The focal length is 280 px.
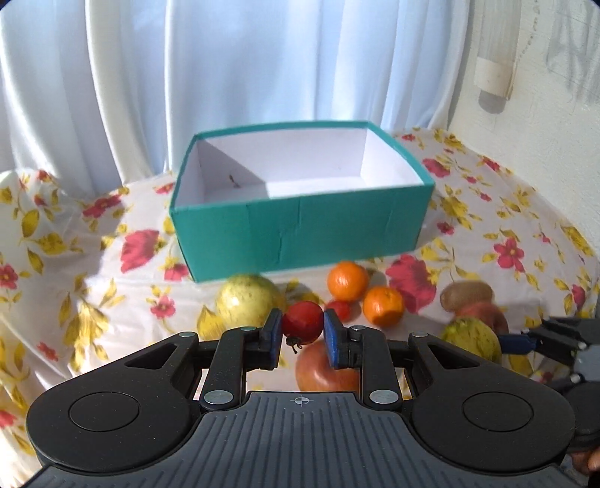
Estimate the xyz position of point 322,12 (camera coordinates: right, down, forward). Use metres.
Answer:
(0.043, -0.453, 0.399)

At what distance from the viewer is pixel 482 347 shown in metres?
0.172

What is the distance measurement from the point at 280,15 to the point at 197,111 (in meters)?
0.241

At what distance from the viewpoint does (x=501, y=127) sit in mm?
531

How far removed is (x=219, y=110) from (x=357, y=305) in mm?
428

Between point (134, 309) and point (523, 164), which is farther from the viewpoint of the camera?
point (523, 164)

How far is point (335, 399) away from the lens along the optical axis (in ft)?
0.198

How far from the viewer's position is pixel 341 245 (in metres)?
0.319

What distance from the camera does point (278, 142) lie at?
16.87 inches

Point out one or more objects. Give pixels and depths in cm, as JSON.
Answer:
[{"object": "small red tomato", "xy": [303, 322], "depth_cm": 13.7}]

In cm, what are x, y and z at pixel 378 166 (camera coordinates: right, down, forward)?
(12.6, -13.2, 42.9)

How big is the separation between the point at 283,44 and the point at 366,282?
1.495 feet

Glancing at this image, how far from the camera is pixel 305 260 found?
0.326 meters

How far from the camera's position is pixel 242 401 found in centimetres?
6.3

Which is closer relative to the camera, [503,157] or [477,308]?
[477,308]

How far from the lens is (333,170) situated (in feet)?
1.578

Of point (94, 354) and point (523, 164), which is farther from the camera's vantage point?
point (523, 164)

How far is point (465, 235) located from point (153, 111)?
578 mm
